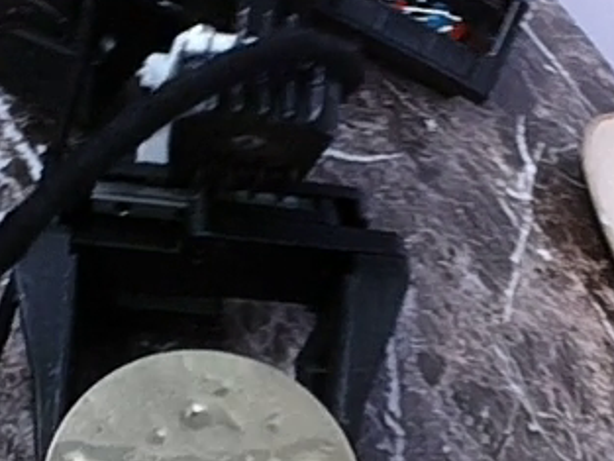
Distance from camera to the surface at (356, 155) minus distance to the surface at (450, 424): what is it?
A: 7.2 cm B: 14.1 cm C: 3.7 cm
A: 7.2 cm
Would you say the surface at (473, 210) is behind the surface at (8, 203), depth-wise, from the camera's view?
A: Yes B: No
A: Yes
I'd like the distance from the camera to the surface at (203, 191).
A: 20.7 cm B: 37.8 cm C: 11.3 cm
A: 20.7 cm
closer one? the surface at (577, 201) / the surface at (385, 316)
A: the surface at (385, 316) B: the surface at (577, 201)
A: the surface at (385, 316)
